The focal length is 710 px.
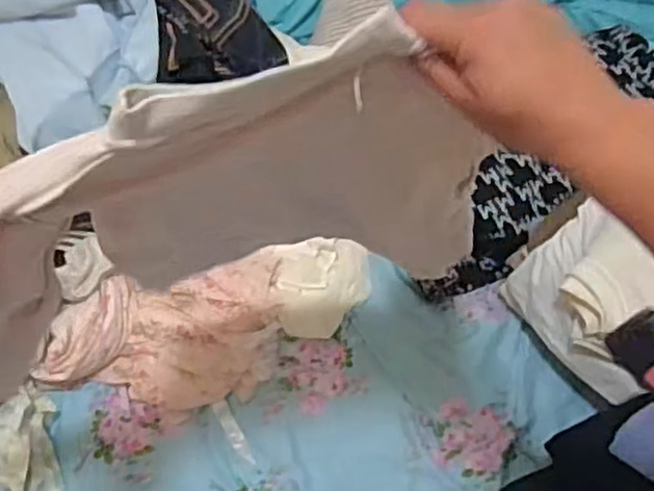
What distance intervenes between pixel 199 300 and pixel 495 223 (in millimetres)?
406

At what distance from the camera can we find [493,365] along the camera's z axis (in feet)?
3.102

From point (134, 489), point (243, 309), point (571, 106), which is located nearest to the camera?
point (571, 106)

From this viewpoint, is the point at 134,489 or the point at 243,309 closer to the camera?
the point at 134,489

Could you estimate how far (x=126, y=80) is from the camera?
0.871 meters

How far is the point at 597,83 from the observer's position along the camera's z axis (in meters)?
0.344

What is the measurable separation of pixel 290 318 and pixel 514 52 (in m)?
0.677

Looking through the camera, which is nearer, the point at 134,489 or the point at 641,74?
the point at 134,489

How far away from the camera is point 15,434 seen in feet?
2.860

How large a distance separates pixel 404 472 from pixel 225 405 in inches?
9.53

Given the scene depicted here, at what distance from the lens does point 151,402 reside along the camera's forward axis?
90.6cm

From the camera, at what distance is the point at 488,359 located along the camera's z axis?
0.948 metres

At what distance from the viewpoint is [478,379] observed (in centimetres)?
93.6

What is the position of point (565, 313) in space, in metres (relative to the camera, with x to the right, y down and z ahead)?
(0.287, 0.082, 0.869)

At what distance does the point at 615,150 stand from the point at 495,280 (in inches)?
26.38

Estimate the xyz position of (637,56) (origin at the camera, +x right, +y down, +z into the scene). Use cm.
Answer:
(43.1, -26.2, 100.3)

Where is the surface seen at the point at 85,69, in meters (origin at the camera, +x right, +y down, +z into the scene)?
(-0.305, -0.223, 0.879)

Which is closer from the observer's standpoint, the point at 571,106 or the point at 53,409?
the point at 571,106

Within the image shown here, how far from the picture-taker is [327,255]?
3.312 feet

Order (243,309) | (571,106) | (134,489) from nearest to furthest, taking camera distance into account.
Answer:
(571,106)
(134,489)
(243,309)

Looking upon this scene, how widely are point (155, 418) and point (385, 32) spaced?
2.296 ft

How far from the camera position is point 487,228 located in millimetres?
922

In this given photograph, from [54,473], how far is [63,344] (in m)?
0.161
